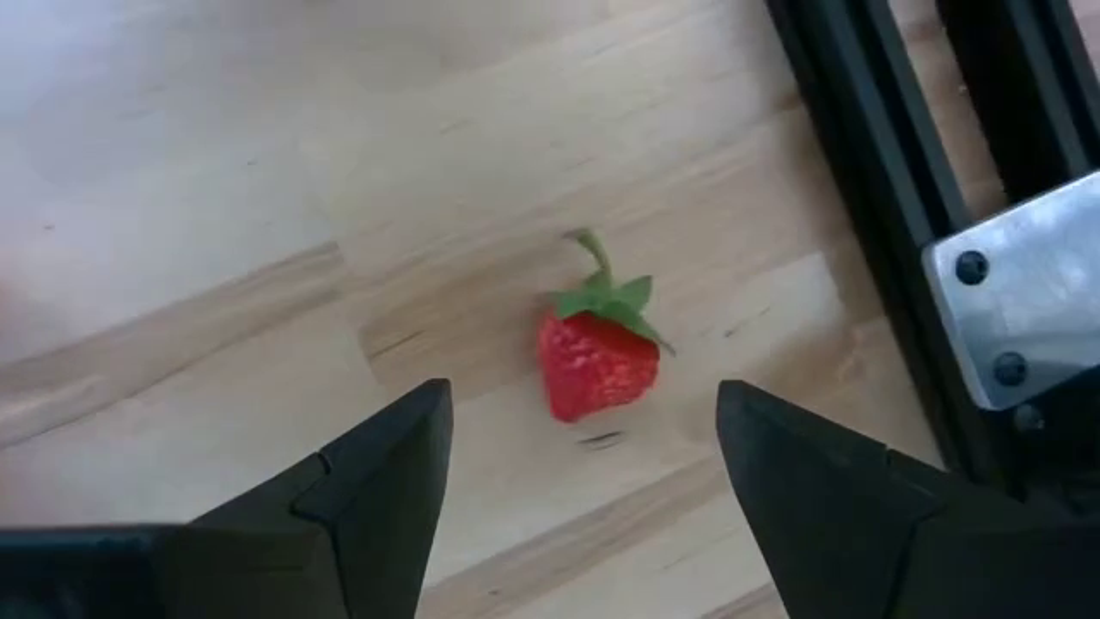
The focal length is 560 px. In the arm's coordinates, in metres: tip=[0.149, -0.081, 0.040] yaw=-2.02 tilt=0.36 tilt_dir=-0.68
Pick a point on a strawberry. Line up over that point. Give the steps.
Strawberry: at (598, 360)
Where the gripper would land: (575, 378)
Gap right in the picture ≈ 0.005 m
Gap up in the picture ≈ 0.005 m
Picture right, in the arm's axes = (cos(yaw), sin(yaw)) = (cos(-2.02), sin(-2.02)) = (-0.434, -0.901)
Picture up, in the arm's axes = (-sin(yaw), cos(yaw)) = (0.901, -0.434)
Move = gap right * picture right + gap up * picture up = 0.005 * (-0.434, -0.901) + 0.005 * (0.901, -0.434) = (0.002, -0.007) m
Target = tip + move = (0.149, -0.081) + (0.002, -0.007) = (0.151, -0.088) m
Length of the move = sqrt(0.002^2 + (-0.007)^2) = 0.007 m
Lined up already (within 0.02 m)? 0.007 < 0.02, so yes
